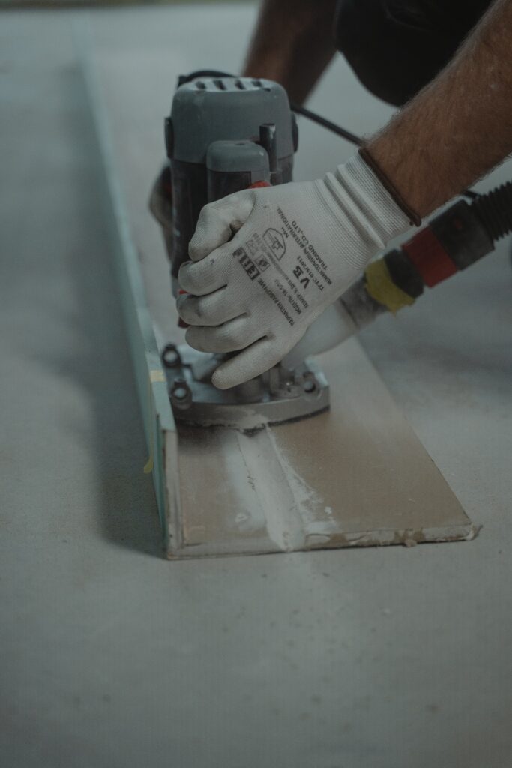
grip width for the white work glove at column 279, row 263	10.8 cm
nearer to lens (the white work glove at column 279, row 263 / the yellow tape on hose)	The white work glove
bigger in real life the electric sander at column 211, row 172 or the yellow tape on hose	The electric sander
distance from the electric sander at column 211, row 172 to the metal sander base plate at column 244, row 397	18.2 cm
